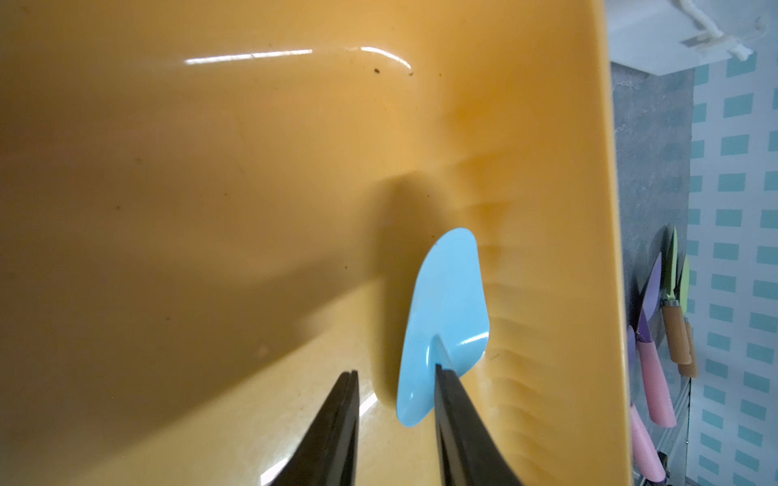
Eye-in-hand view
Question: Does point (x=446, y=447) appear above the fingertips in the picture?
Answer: No.

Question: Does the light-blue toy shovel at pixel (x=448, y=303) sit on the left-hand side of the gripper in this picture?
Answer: no

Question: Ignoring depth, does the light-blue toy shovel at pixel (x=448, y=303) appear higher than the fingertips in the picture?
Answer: Yes.

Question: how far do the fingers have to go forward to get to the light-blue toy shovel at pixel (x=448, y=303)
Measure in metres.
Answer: It's 0.04 m.

